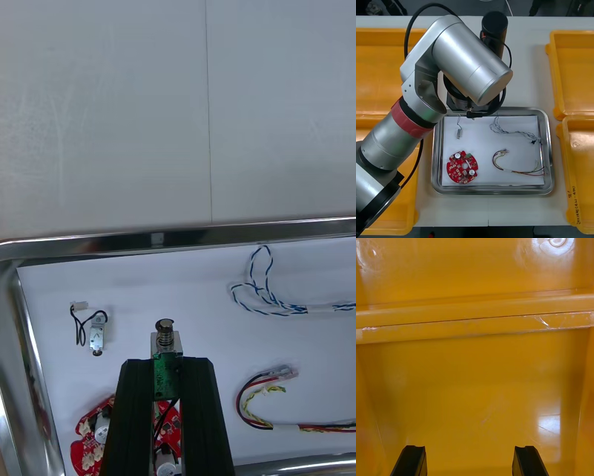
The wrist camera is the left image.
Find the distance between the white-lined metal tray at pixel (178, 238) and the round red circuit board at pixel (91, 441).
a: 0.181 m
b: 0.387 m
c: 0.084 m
a
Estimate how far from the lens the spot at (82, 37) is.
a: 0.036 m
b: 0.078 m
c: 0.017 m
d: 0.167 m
d
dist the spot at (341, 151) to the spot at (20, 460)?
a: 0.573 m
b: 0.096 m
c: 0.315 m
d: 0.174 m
c
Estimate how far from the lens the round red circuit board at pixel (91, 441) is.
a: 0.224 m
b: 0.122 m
a
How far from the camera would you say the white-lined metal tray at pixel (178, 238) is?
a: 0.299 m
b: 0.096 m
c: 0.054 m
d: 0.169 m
d
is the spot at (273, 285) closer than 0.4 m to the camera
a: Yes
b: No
a
